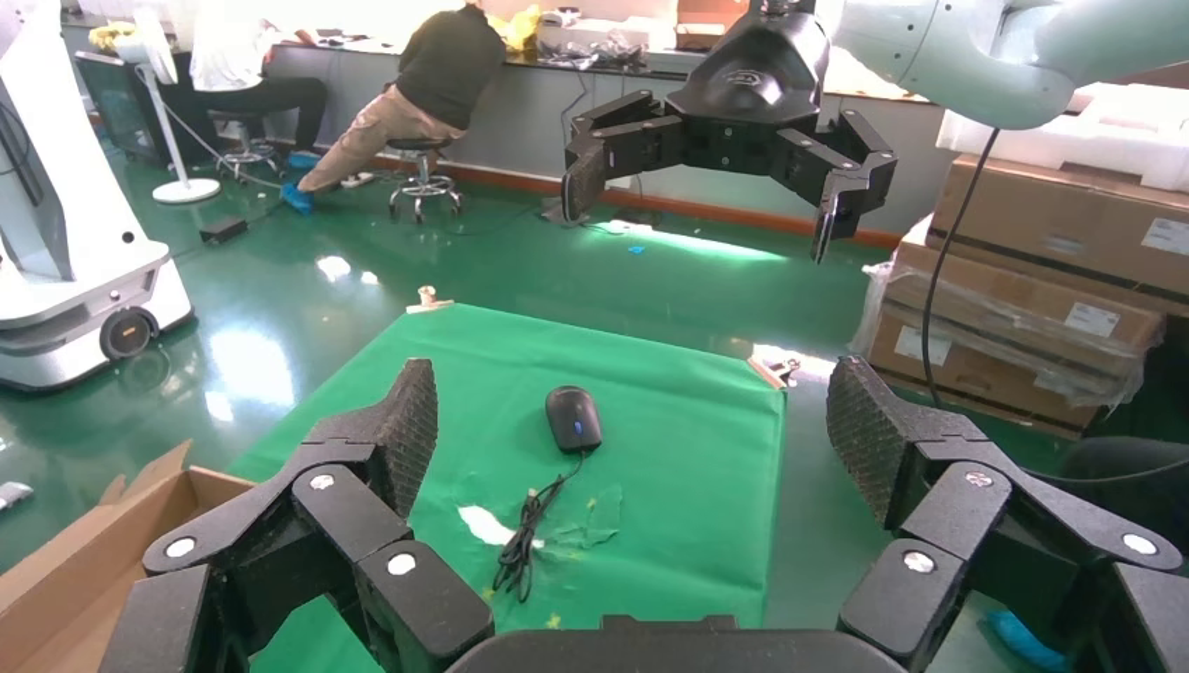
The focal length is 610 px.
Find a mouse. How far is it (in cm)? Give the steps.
Pixel: (574, 418)
Edge pixels: (550, 425), (598, 413)
Size in pixels = sqrt((598 - 550)^2 + (425 - 413)^2) = 49 px
True size ≈ 5.7 cm
Distance from the camera = focal length * true size / size in pixels = 610 * 5.7 / 49 = 71.0 cm
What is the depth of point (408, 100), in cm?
252.0
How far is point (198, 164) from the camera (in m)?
3.54
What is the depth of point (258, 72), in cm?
325.8
